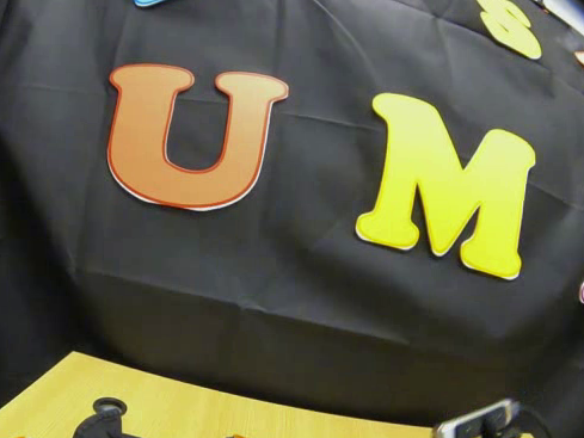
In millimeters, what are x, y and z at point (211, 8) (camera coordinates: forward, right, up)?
(669, -105, 494)

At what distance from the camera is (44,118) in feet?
2.013

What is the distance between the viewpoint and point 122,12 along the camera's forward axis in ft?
2.178

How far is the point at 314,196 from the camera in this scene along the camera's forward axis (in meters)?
0.652

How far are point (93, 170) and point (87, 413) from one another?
1.612 ft

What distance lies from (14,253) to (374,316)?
0.712 meters

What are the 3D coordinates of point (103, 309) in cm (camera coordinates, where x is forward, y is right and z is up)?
(62.2, -34.5, -18.8)

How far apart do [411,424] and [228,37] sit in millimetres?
911

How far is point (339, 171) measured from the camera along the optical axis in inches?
25.88

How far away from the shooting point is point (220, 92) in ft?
2.163

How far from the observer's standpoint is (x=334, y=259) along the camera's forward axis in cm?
64.0

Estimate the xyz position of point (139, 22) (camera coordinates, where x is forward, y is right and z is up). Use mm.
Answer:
(663, -256, 485)

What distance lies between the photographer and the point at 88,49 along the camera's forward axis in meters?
0.654

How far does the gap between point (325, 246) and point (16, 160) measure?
0.611 m

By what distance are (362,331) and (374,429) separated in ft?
0.687

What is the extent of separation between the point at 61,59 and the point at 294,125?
0.487m

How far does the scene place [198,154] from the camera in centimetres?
64.9

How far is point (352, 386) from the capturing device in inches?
25.39
